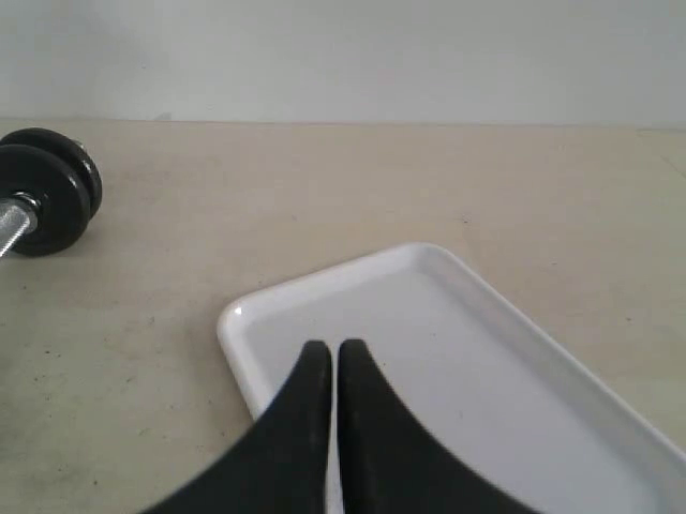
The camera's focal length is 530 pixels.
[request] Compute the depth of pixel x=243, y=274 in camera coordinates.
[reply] It's about 42.1 cm away.
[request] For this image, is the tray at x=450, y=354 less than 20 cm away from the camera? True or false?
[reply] false
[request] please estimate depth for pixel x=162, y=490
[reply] Around 27.8 cm.
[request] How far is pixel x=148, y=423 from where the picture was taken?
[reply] Somewhere near 31.1 cm.
